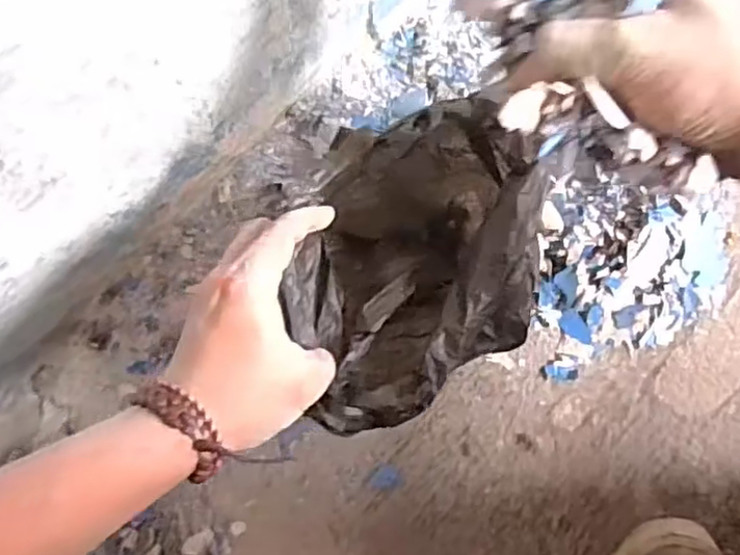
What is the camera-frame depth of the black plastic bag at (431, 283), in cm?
41.6
